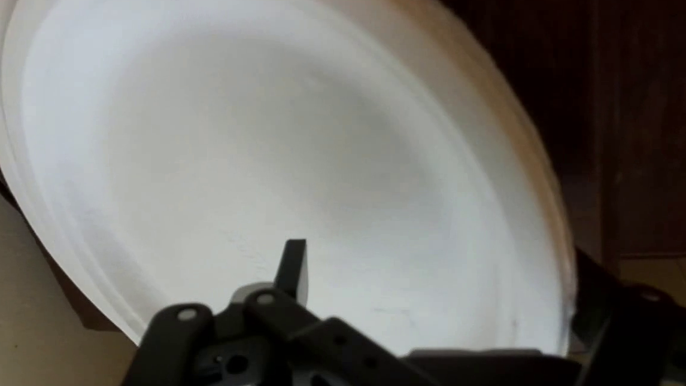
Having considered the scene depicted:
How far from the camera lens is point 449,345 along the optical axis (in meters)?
0.18

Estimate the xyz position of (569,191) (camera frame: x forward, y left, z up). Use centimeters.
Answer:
(18.7, -9.6, 0.1)

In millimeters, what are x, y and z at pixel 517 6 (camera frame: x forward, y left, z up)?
(166, -66, 70)

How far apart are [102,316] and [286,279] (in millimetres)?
279

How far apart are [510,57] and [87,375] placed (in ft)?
1.35

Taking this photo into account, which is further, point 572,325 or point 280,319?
point 572,325

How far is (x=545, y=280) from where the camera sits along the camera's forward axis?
13.6cm

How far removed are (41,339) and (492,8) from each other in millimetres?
389

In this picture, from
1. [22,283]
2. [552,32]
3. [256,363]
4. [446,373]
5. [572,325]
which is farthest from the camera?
[22,283]

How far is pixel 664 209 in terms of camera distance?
28.9 cm

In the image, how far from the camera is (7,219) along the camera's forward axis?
32.4cm

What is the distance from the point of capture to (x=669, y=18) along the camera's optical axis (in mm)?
248

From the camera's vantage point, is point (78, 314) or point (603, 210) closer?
point (603, 210)

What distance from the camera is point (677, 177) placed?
0.915ft

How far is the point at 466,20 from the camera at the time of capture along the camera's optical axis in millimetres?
173

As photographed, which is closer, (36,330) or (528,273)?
(528,273)

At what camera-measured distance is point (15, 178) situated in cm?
23.8

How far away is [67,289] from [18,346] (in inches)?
2.05

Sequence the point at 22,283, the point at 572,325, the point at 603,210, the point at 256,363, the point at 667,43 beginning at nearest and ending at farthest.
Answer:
the point at 256,363, the point at 572,325, the point at 603,210, the point at 667,43, the point at 22,283

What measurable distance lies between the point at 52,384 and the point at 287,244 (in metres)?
0.33

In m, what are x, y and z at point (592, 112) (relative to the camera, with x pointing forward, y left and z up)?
(0.172, -0.098, 0.031)

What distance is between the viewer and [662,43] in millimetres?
254
